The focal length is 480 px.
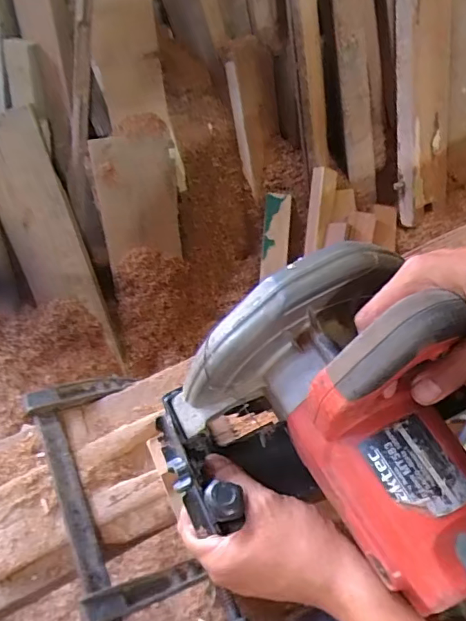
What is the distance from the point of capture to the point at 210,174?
137.0 centimetres

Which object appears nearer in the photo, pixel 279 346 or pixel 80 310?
pixel 279 346

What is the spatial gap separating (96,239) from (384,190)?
0.81 m

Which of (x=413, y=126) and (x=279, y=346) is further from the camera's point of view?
(x=413, y=126)

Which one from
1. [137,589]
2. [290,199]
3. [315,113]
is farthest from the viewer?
[290,199]

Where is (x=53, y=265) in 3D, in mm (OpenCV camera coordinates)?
(-467, -118, 1257)

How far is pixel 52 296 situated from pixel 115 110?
505 millimetres

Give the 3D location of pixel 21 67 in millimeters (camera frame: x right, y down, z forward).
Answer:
(-491, -565, 1123)

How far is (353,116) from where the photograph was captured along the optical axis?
4.305 ft

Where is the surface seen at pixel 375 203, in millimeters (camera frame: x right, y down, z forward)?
(406, -306, 1382)

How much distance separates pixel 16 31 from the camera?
117.9 cm

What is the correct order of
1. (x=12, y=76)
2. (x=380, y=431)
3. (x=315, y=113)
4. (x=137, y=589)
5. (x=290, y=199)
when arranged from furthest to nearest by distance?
(x=290, y=199), (x=315, y=113), (x=12, y=76), (x=137, y=589), (x=380, y=431)

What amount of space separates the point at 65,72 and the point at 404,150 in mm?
875

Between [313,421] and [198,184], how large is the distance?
113.6cm

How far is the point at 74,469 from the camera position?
614 mm

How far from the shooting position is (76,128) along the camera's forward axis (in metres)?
1.20

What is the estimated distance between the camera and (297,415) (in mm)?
344

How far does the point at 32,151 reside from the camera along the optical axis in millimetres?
1174

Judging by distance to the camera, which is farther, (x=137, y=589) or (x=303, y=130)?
(x=303, y=130)

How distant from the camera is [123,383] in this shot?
0.72 metres

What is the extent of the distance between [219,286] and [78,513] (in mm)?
897

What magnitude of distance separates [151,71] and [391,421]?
1.18 metres

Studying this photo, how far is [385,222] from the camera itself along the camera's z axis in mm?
1344
